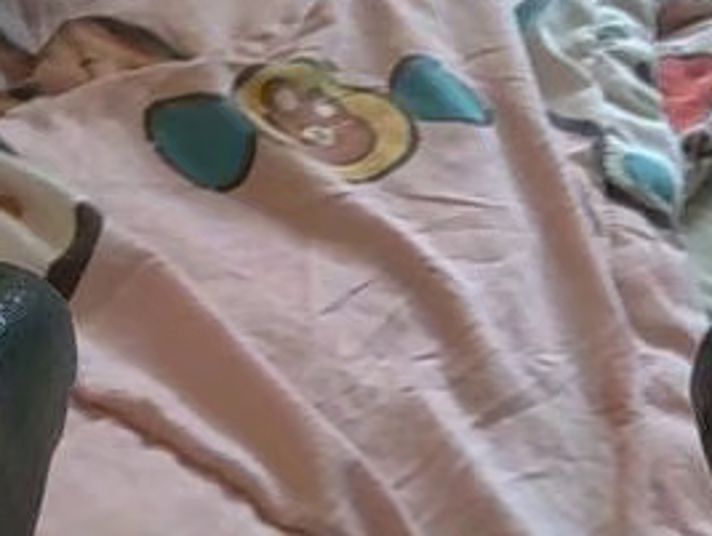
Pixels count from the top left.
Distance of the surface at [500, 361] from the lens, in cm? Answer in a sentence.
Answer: From where the picture was taken, the surface at [500, 361] is about 37.1 cm away.
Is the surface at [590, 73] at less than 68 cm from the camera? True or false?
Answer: True.
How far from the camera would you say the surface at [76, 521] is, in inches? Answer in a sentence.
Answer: The camera sees the surface at [76, 521] at a depth of 10.1 in.
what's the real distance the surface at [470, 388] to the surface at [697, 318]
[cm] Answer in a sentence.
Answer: The distance of the surface at [470, 388] from the surface at [697, 318] is about 12.1 cm.
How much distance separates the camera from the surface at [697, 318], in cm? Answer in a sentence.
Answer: Seen from the camera, the surface at [697, 318] lies at a depth of 42.9 cm.
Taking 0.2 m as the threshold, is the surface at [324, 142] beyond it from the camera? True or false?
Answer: True.
